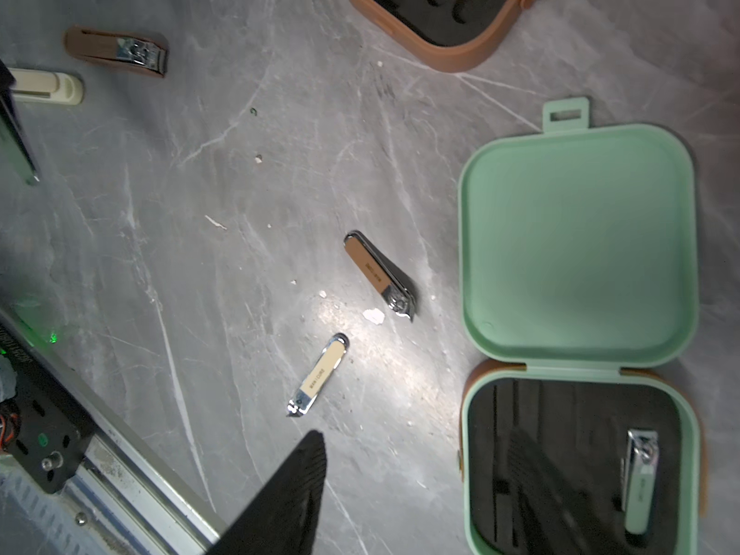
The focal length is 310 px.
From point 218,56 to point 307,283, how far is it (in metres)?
0.150

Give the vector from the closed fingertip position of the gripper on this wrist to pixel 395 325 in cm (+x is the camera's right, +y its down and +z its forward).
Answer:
(0.6, -2.2, 9.3)

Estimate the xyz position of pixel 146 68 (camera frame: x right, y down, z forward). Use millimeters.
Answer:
(-147, -130, 221)

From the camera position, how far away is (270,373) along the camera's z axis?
0.720ft

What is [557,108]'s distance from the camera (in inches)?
5.78

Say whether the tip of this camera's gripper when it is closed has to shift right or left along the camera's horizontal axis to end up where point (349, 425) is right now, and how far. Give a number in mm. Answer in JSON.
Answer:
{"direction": "left", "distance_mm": 22}

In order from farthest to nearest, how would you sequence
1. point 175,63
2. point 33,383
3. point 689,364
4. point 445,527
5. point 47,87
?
point 33,383
point 47,87
point 175,63
point 445,527
point 689,364

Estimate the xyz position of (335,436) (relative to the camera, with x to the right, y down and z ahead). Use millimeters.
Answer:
(-21, 97, 207)

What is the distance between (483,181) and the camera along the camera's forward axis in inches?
6.45

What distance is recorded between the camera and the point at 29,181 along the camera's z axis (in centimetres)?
27.9

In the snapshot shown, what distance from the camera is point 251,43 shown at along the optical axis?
20.3 cm

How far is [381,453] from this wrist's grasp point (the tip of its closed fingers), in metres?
0.116

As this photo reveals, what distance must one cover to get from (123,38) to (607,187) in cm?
31.0

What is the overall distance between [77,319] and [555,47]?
0.378 meters

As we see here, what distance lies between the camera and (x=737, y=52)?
124mm

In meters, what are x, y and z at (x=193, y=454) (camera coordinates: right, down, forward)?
(-0.130, 0.123, 0.248)

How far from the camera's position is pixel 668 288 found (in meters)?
0.140

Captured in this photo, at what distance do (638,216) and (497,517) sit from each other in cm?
16.7

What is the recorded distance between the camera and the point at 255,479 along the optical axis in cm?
23.1

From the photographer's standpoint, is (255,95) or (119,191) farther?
(119,191)

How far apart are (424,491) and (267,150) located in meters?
0.223

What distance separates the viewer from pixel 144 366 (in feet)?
0.840

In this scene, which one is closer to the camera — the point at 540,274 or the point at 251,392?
the point at 540,274

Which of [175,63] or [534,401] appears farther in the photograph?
[175,63]

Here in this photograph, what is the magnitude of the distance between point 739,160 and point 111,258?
15.36 inches

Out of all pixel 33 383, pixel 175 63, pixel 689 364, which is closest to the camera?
pixel 689 364

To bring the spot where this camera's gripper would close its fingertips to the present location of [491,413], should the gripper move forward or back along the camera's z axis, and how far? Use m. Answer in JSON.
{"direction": "forward", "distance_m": 0.066}
